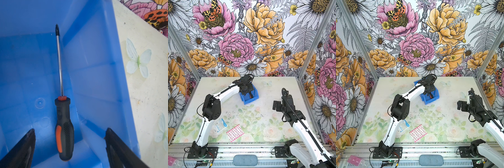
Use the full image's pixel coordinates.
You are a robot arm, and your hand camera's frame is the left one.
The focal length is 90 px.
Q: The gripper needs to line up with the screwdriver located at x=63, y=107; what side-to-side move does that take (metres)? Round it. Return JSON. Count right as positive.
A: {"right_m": -0.01}
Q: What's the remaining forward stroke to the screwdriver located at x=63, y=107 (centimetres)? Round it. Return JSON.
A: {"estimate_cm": 4}
